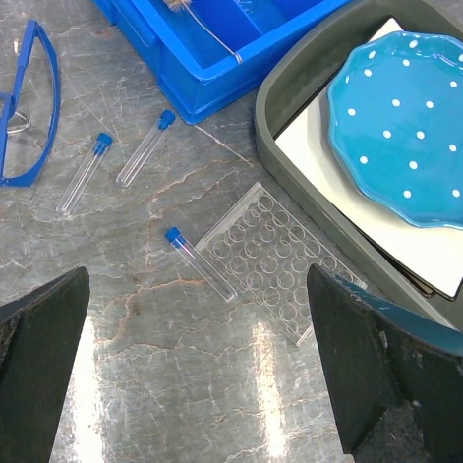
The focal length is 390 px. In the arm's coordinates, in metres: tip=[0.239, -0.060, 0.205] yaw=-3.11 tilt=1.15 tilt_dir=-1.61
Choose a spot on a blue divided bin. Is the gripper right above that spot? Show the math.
Blue divided bin: pixel (202, 79)
Going straight down, the gripper lands at: (167, 309)
Offset right in the image ~ 0.017 m
Offset up in the image ~ 0.169 m
Image right, in the arm's axes = (cos(yaw), sin(yaw)) = (cos(-3.11), sin(-3.11)) = (-1.000, -0.032)
Image up, in the arm's axes = (-sin(yaw), cos(yaw)) = (0.032, -1.000)
Move = offset right * image right + offset up * image up = 0.017 * (-1.000, -0.032) + 0.169 * (0.032, -1.000) = (-0.012, -0.170) m
Target = tip + move = (0.239, -0.060) + (-0.012, -0.170) = (0.227, -0.230) m
Length of the move = sqrt((-0.012)**2 + (-0.170)**2) = 0.170 m
Lined up (within 0.02 m)? 0.170 >= 0.02, so no
